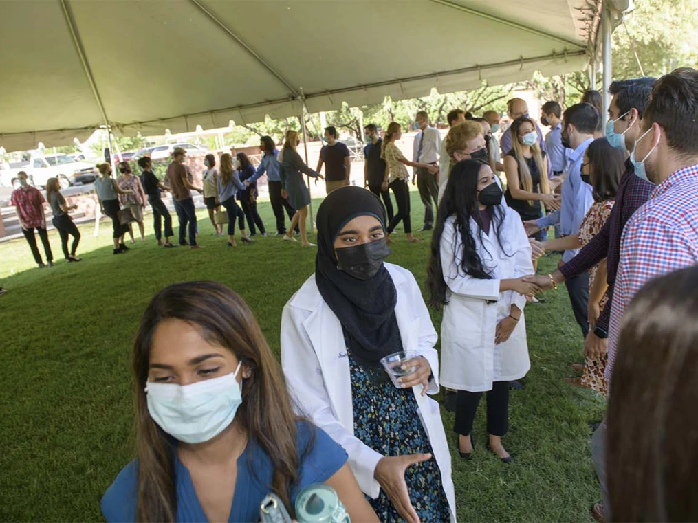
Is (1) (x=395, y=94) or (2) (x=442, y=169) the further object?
(1) (x=395, y=94)

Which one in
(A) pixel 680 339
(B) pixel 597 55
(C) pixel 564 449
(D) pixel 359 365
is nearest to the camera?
(A) pixel 680 339

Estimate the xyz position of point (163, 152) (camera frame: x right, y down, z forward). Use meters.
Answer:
(-14.02, -8.26, 37.68)

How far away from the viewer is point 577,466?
123 inches

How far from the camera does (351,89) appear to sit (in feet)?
30.9

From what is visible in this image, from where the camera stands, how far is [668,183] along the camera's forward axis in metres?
1.70

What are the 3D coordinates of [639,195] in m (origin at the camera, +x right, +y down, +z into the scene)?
(1.35, -0.31, 2.29)

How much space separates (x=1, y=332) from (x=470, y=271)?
716 centimetres

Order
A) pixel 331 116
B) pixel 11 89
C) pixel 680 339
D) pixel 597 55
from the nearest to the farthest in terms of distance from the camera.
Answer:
pixel 680 339, pixel 597 55, pixel 11 89, pixel 331 116

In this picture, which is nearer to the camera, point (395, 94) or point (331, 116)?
point (395, 94)

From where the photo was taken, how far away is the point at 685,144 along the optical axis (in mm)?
1720

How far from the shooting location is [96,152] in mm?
41845

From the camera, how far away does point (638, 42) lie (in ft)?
95.9

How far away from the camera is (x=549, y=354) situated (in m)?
4.67

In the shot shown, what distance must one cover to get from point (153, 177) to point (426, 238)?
6639mm

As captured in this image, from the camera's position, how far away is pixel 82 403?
4.73m

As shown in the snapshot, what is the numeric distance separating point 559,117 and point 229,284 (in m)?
5.53

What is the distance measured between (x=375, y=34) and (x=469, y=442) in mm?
5917

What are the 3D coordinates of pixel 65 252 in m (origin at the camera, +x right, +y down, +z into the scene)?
(-6.76, -0.21, 11.94)

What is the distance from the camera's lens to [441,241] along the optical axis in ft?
10.0

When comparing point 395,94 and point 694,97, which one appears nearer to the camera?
point 694,97

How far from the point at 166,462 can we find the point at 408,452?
98cm

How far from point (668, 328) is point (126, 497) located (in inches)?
55.4
